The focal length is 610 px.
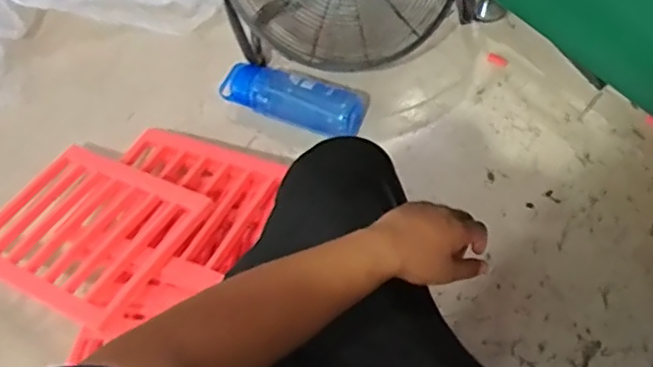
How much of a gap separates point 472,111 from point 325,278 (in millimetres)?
880

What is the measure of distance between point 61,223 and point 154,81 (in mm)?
382

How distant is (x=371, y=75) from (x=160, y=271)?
1.999 feet

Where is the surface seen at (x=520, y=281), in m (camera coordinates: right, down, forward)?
(0.390, 0.198, 1.186)

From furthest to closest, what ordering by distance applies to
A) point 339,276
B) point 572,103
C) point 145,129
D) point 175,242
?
point 145,129, point 572,103, point 175,242, point 339,276

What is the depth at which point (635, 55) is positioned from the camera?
0.39 m

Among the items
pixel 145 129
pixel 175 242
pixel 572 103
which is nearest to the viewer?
pixel 175 242

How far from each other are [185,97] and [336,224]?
912 millimetres

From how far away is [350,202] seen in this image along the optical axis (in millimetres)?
655

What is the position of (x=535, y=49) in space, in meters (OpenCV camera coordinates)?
(0.477, -0.309, 1.355)

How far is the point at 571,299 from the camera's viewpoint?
3.807ft

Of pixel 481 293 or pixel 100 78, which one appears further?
pixel 100 78

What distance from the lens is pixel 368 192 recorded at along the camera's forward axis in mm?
670

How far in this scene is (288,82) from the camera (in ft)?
4.36

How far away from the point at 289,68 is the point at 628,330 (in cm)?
91.1

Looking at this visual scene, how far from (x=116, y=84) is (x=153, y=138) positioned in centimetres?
16.2

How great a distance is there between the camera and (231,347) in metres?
0.52

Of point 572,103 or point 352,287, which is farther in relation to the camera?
point 572,103

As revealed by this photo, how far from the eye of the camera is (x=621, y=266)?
45.76 inches

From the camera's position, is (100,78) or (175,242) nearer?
(175,242)

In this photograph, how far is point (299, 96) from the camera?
52.42 inches

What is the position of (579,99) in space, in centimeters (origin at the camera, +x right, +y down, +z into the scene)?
(56.0, -18.9, 129.6)

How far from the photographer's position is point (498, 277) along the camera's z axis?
47.31 inches
